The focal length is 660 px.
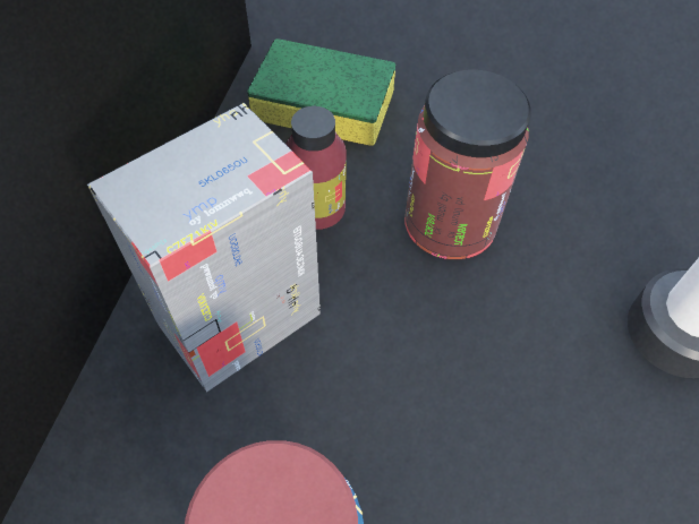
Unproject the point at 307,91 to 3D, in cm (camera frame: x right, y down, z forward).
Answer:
(-3.5, -14.3, 55.1)

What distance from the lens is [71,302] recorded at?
41.8 cm

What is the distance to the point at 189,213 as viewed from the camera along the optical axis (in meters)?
0.33

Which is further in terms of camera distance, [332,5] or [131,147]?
[332,5]

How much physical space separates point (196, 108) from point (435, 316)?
0.26 meters

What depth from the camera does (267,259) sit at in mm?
375

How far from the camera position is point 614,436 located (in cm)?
42.9

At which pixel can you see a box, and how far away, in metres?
(219,240), 0.331 metres

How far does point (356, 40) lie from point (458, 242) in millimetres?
267

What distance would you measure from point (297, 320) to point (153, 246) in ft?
0.53

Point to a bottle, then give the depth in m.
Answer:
[322,161], 0.456 m

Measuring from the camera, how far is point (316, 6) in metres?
0.66

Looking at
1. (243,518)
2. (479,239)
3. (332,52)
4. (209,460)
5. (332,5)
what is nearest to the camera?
(243,518)

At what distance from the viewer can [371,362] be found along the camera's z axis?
455mm

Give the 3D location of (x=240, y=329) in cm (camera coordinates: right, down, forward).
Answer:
(-6.8, 4.2, 41.2)

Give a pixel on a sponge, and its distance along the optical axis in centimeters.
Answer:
[323, 85], 55.5 centimeters

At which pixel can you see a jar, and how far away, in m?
(465, 162), 0.407 m

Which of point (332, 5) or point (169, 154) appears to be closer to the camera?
point (169, 154)

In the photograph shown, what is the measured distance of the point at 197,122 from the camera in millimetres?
546

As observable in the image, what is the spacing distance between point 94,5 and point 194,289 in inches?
6.73

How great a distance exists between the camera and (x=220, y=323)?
389mm
